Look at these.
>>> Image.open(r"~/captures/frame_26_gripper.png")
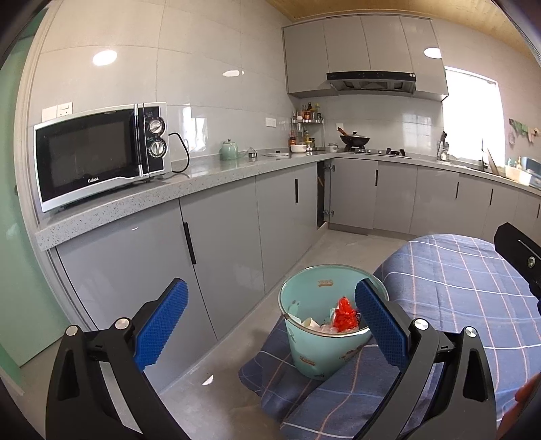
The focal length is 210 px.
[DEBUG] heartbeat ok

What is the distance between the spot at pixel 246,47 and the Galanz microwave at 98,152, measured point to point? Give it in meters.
1.7 m
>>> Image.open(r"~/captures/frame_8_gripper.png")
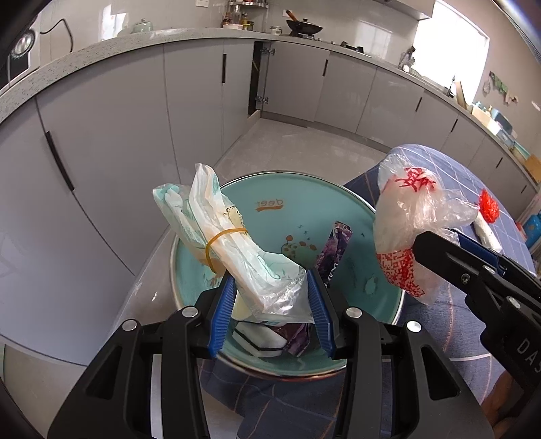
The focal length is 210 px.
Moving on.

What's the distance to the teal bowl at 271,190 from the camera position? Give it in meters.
0.3 m
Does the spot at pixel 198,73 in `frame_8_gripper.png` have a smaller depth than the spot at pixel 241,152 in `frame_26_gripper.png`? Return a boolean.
true
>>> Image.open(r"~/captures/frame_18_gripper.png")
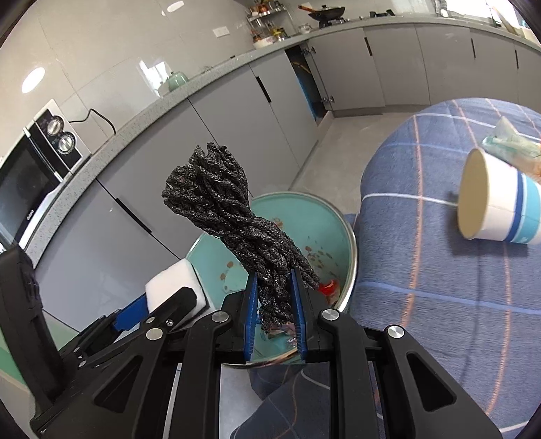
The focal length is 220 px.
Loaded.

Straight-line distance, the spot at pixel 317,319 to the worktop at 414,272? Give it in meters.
0.1 m
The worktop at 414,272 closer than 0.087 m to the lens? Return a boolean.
false
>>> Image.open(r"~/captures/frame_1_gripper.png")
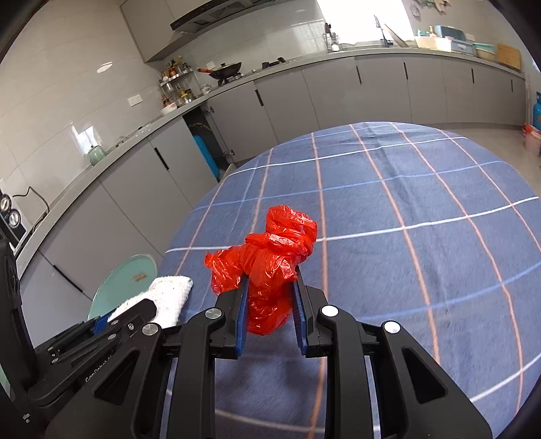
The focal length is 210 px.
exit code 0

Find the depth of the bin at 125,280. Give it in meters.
0.4 m
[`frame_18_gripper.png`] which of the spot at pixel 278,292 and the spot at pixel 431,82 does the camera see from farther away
the spot at pixel 431,82
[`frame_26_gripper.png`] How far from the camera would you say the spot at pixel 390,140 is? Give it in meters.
1.9 m
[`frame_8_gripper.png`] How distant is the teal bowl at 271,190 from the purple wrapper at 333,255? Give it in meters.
0.1 m
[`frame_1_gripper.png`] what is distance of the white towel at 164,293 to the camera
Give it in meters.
0.2 m
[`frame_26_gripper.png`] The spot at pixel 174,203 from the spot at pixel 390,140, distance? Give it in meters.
2.3 m
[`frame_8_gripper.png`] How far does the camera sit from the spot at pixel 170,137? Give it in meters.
0.6 m
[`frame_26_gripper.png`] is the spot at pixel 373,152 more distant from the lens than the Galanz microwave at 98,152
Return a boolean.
true
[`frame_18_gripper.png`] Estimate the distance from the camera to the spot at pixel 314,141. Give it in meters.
1.4 m
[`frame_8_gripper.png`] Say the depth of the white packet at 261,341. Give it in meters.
0.2 m
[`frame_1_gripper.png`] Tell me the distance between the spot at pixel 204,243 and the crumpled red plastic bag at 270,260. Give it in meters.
0.2 m
